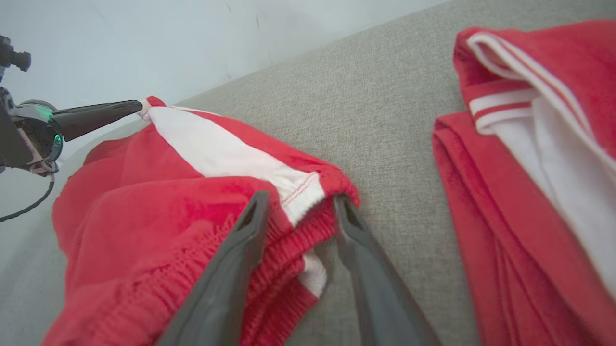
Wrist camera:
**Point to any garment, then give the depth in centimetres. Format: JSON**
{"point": [168, 202], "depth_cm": 12.3}

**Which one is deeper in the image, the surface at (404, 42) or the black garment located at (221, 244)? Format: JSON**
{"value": null}

